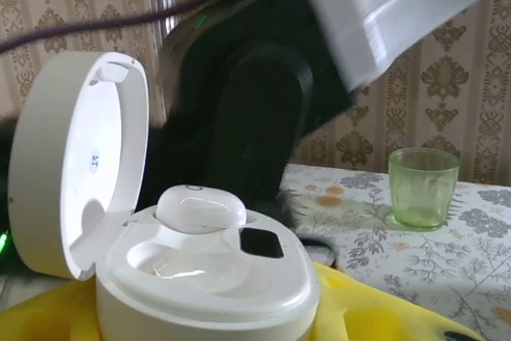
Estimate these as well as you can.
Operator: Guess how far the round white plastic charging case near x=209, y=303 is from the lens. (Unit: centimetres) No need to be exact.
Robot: The round white plastic charging case near x=209, y=303 sits about 6 cm away.
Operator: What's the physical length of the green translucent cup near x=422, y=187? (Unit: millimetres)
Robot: Looks like 109 mm.
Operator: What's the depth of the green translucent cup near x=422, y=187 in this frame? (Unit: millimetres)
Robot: The green translucent cup near x=422, y=187 sits about 496 mm away.
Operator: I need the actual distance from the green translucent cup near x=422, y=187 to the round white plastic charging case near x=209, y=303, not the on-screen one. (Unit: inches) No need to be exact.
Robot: My estimate is 20 in.
